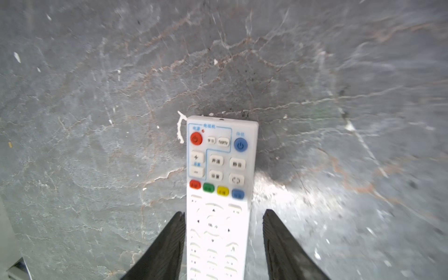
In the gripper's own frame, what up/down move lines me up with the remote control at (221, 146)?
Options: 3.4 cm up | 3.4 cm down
3.4 cm up
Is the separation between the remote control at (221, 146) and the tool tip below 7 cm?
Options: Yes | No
Yes
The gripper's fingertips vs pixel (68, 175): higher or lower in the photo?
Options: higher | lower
lower
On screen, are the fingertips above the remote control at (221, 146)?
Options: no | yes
no
